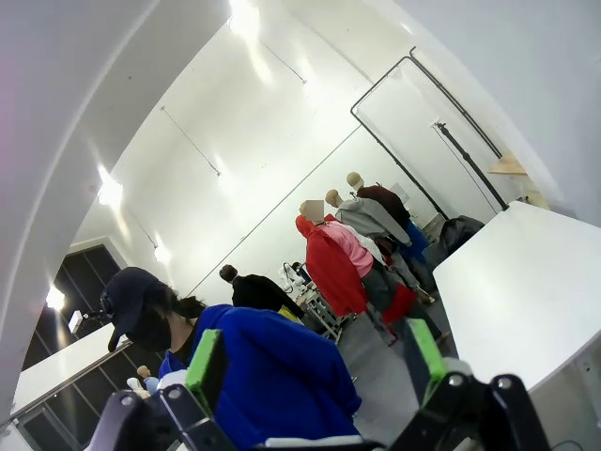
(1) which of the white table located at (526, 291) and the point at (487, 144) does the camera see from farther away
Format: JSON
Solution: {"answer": "point at (487, 144)"}
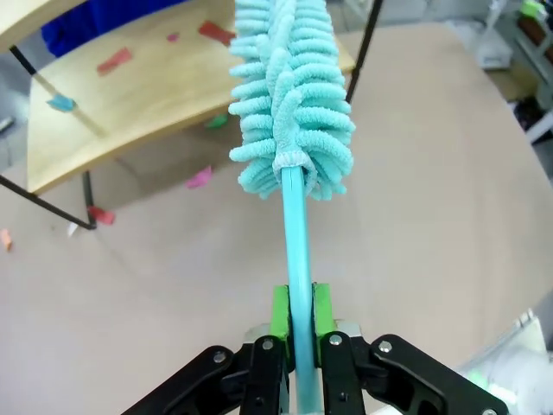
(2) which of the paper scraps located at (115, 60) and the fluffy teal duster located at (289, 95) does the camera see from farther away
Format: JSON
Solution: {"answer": "paper scraps"}
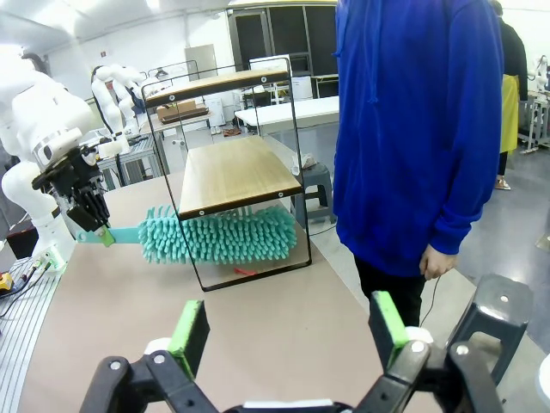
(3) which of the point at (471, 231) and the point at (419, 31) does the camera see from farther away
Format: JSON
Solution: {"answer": "point at (471, 231)"}
